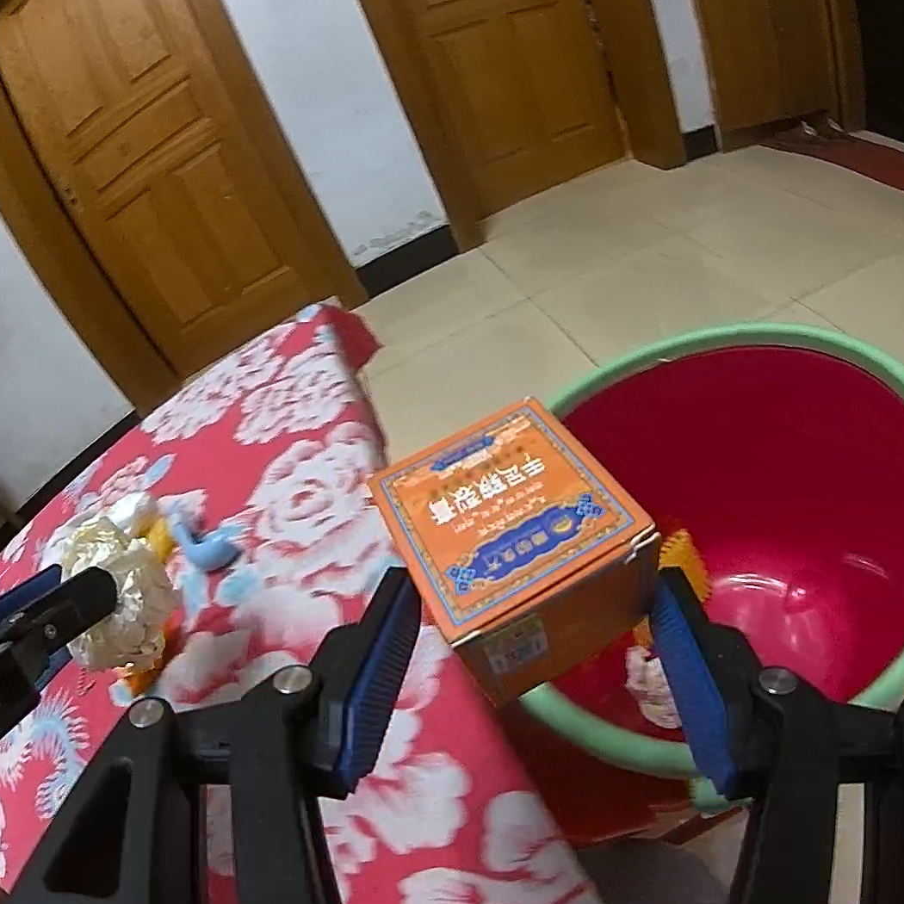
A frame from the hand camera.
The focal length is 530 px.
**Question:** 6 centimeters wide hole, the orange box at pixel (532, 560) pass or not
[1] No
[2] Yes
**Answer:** 2

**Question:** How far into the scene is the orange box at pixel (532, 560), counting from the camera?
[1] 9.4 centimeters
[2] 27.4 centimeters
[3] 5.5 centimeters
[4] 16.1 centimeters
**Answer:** 1

